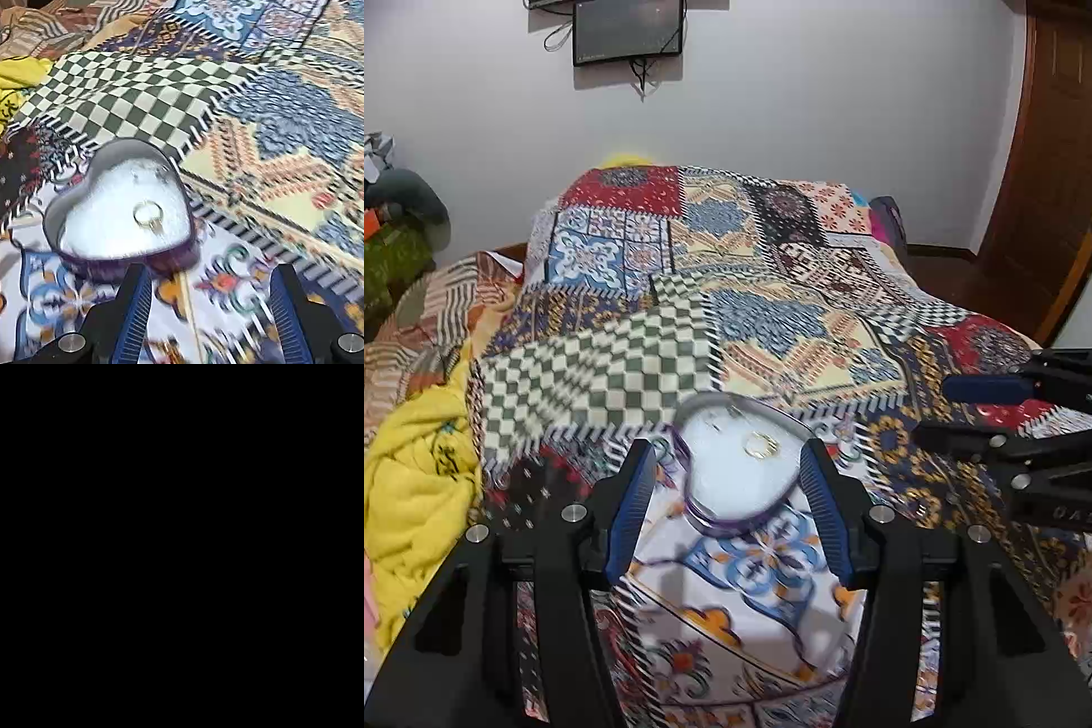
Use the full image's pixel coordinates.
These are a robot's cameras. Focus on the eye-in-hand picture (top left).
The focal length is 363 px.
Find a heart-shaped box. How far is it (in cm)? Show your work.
Pixel: (78, 209)
Opposite edges: (42, 224), (188, 198)
Span in pixels = sqrt((188 - 42)^2 + (224 - 198)^2) = 148 px
True span: about 9.9 cm
Depth = focal length * true span / span in pixels = 363 * 9.9 / 148 = 24.3 cm
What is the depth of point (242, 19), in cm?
51.5
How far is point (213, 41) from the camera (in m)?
0.49
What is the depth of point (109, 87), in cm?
31.4
